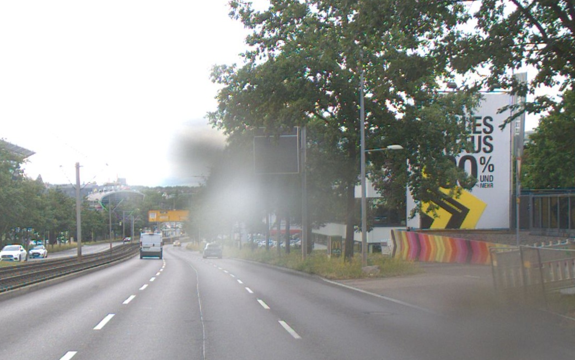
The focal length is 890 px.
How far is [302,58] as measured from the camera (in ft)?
115

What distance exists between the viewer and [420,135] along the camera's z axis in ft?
122

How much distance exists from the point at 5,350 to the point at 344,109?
27.1m

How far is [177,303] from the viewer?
67.5 feet

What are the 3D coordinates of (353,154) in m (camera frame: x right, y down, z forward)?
(2.87, -1.03, 39.50)

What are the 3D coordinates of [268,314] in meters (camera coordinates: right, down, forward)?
(-0.37, 2.58, 17.91)

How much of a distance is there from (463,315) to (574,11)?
5788 mm

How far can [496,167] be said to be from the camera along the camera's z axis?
49.3m

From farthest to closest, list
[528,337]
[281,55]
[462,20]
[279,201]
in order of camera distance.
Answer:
[279,201], [281,55], [462,20], [528,337]

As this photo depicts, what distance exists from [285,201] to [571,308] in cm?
4285

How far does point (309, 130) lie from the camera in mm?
50610

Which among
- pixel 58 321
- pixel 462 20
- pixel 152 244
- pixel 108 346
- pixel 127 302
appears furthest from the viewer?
pixel 152 244

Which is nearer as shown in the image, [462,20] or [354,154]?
[462,20]

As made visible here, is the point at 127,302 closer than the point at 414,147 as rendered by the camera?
Yes

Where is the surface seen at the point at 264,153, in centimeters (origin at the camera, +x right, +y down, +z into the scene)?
(-125, -134, 4831)

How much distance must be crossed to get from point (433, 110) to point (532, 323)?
2143 cm

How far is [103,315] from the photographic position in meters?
17.1

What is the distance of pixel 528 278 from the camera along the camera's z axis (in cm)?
1625

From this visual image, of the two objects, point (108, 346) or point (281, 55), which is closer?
point (108, 346)

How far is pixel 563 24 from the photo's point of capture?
1542 centimetres

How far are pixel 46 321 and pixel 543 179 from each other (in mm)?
48220

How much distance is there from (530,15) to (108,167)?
56.0 metres

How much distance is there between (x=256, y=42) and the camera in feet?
135
